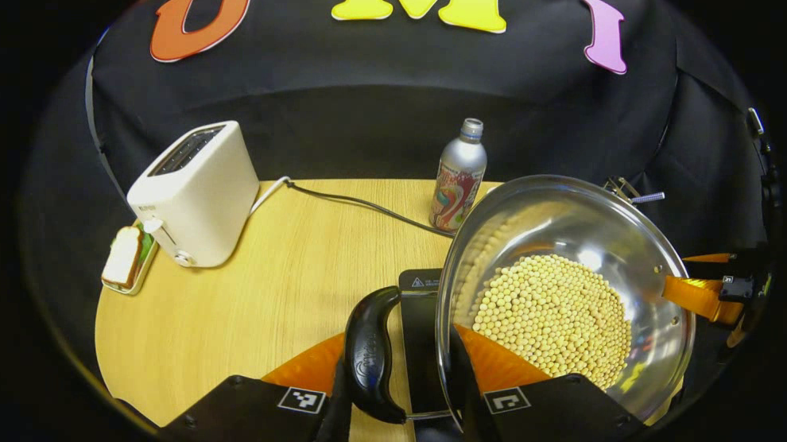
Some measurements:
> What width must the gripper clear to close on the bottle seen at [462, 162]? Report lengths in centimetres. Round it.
6
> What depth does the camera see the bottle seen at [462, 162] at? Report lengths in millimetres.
302
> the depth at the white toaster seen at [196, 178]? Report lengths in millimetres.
212
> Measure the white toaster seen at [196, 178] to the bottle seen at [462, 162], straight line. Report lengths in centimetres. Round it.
33
